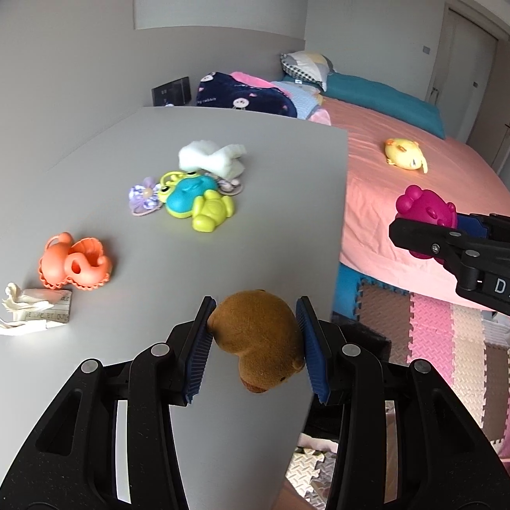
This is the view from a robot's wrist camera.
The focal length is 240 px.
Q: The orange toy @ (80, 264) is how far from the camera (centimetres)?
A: 15.4 centimetres from the camera.
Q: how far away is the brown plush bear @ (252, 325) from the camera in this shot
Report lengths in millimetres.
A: Depth: 93 millimetres.
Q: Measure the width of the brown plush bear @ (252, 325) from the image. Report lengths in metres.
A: Roughly 0.031 metres.
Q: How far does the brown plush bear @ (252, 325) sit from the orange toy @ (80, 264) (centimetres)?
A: 15.2 centimetres or so.
